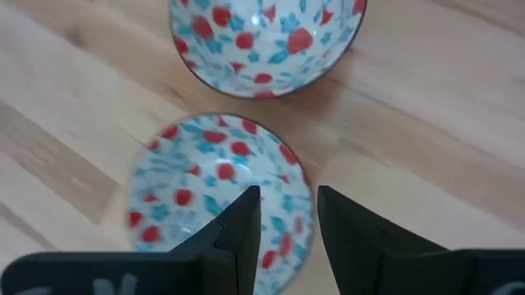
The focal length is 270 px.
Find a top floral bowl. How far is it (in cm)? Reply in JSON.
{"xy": [259, 46], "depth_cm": 20.4}
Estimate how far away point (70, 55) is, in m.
0.257
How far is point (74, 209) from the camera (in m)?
0.252
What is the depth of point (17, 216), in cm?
26.7
